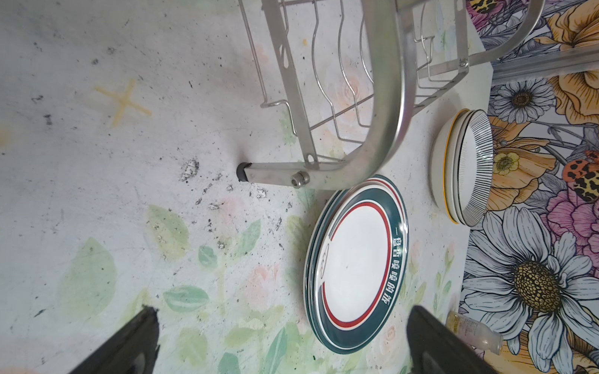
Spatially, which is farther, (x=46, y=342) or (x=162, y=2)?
(x=162, y=2)

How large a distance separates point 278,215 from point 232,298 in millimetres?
81

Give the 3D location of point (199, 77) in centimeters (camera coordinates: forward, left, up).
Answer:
(18.8, 7.7, 7.9)

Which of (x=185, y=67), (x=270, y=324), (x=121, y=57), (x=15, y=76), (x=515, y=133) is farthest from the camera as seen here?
(x=515, y=133)

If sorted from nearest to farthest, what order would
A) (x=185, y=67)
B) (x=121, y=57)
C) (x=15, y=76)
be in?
1. (x=15, y=76)
2. (x=121, y=57)
3. (x=185, y=67)

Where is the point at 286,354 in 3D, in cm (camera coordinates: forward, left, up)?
(27.7, 1.6, -16.8)

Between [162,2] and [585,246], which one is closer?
[162,2]

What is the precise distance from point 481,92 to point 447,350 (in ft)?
2.531

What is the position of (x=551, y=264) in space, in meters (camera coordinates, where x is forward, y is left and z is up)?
(0.632, -0.582, -0.166)

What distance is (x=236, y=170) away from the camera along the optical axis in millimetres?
217

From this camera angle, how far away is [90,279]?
6.08 inches

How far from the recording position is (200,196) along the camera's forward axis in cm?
19.7

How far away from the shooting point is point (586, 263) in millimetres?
598

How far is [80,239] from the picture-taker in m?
0.149

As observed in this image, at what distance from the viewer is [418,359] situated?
0.316ft

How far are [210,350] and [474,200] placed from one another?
557 mm

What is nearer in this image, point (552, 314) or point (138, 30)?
point (138, 30)

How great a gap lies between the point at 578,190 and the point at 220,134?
81.8 cm

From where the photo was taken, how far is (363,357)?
15.14 inches

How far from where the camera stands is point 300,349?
11.51 inches

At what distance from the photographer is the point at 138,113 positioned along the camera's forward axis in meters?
0.163

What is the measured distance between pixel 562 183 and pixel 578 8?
34.9cm

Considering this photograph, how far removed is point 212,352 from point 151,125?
18.1 centimetres
